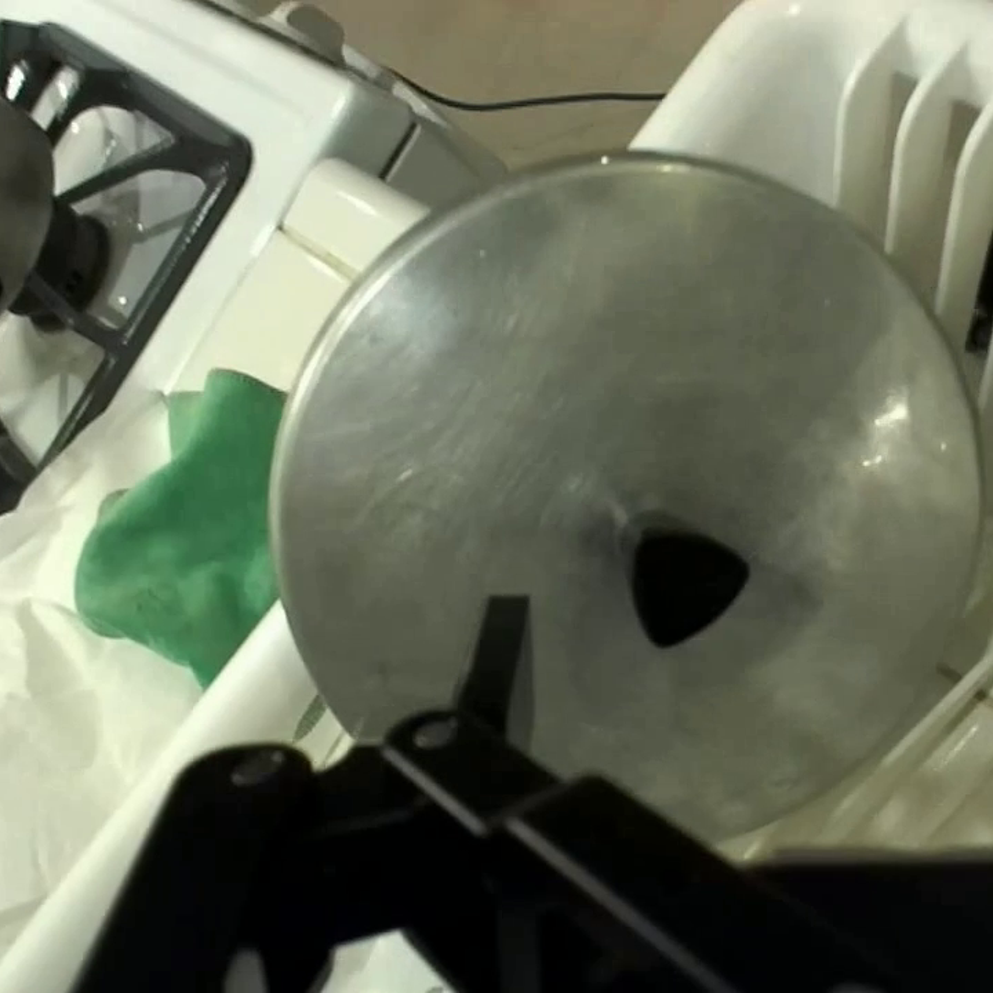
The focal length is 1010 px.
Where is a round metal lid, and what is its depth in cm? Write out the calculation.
Location: (628, 422)
Edge pixels: (299, 381), (970, 576)
Span in the image = sqrt((970 - 299)**2 + (576 - 381)**2) = 699 px
True span ~ 15.0 cm
Depth = focal length * true span / span in the image = 1010 * 15.0 / 699 = 21.7 cm
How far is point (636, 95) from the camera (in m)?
1.685
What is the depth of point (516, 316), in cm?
19.7
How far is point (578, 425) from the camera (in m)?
0.203
